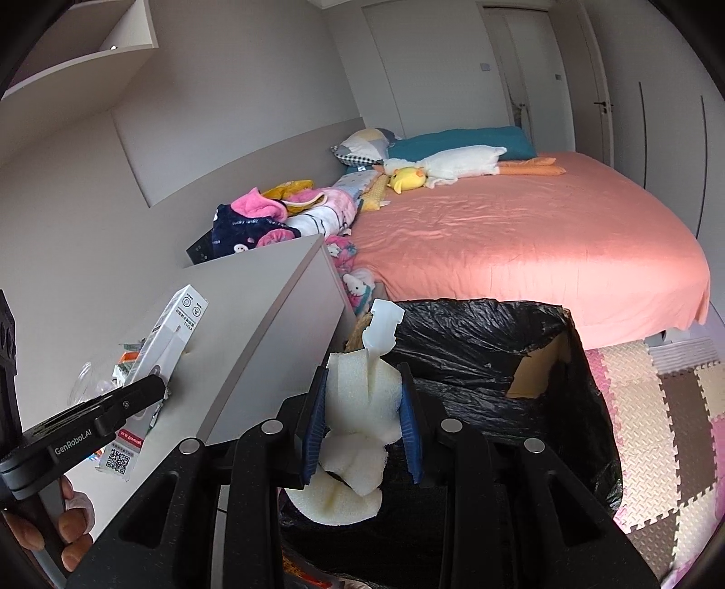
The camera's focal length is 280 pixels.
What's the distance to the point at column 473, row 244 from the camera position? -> 0.870 m.
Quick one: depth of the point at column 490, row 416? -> 0.432 m.
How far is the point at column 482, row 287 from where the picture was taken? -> 0.825 m.
